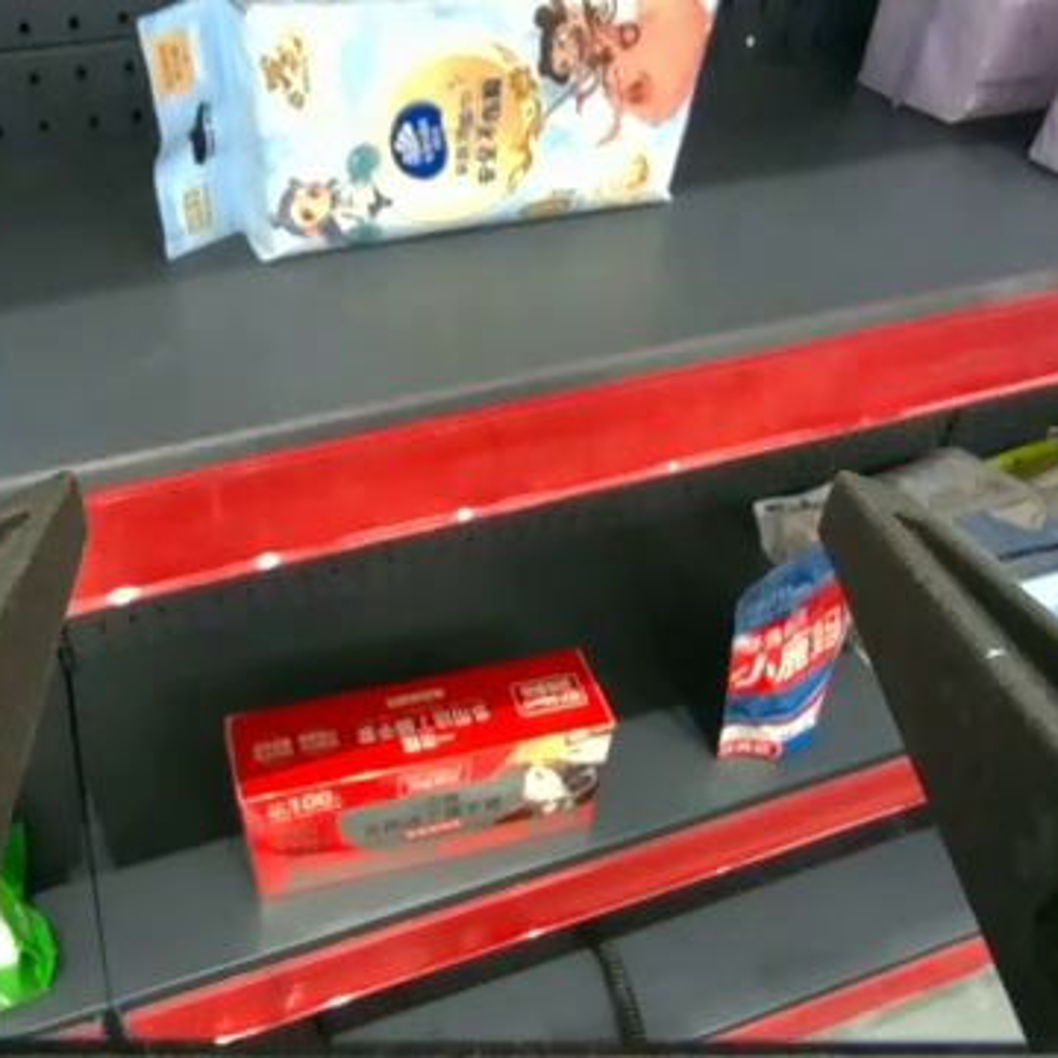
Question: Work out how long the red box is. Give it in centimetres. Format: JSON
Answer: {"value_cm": 23.8}

